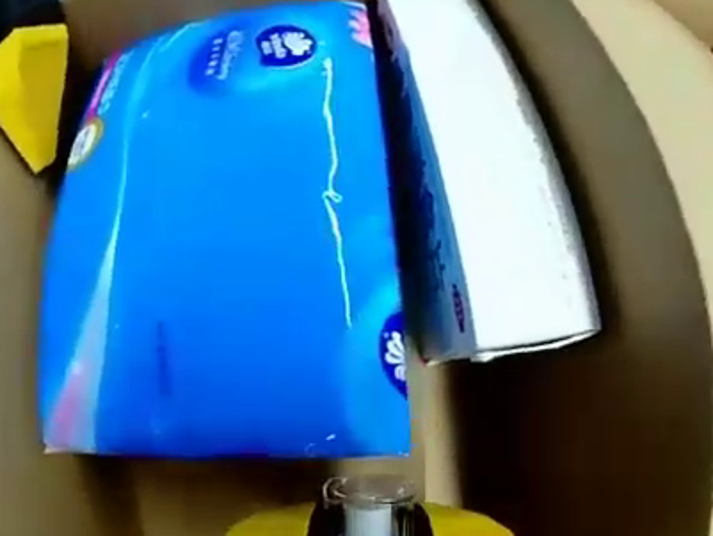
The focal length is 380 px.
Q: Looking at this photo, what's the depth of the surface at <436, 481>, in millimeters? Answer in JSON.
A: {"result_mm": 110}
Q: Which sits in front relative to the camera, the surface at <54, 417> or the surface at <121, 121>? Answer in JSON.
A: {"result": "surface at <54, 417>"}
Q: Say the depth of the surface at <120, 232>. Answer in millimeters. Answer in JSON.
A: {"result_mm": 76}
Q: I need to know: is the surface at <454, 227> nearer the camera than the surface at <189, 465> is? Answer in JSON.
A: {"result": true}
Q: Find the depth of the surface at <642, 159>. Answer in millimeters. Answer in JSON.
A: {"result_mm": 49}
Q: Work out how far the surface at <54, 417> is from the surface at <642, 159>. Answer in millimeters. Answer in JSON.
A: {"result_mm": 136}
